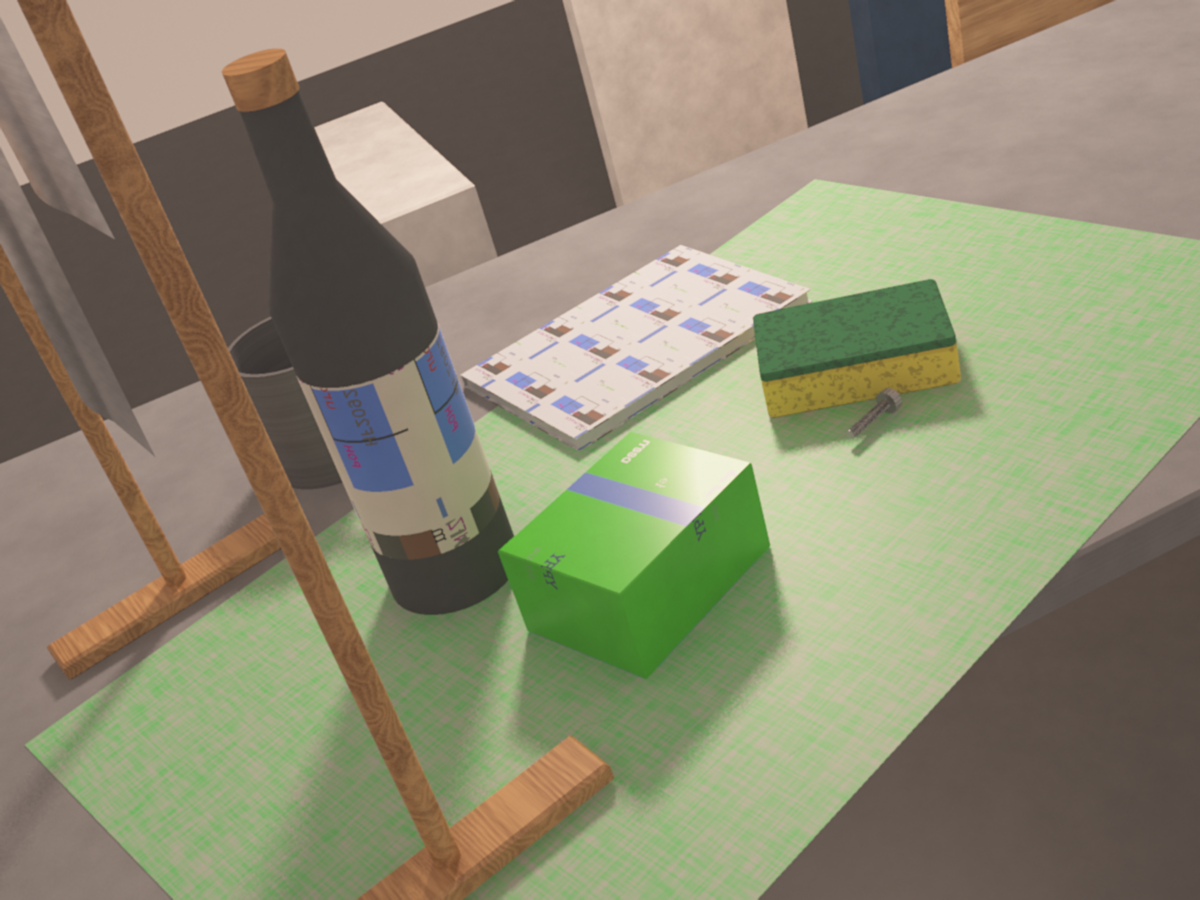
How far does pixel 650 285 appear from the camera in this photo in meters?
0.980

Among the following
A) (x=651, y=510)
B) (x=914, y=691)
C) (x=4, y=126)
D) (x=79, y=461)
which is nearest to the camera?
(x=4, y=126)

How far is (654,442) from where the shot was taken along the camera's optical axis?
73.2 cm

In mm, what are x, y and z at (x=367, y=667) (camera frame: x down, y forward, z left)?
(83, 524, 89)

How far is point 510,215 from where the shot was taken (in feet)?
11.618

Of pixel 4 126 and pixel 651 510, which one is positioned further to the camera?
pixel 651 510

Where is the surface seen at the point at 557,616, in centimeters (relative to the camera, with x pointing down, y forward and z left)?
(8.3, 68.7, 2.1)

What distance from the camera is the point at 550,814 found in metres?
0.599

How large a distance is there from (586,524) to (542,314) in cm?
35.1

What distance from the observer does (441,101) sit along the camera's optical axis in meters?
4.435

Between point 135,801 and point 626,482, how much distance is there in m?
0.294

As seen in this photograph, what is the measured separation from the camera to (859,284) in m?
0.929

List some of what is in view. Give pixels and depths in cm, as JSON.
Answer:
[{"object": "sponge", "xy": [855, 348], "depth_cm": 80.3}, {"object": "book", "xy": [630, 345], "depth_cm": 91.7}]

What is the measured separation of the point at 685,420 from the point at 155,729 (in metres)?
0.353

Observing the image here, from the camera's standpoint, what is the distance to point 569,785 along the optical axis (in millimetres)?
607

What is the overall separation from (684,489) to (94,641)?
14.08 inches

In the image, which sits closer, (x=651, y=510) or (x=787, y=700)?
(x=787, y=700)

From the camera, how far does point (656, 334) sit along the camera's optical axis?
92.0cm
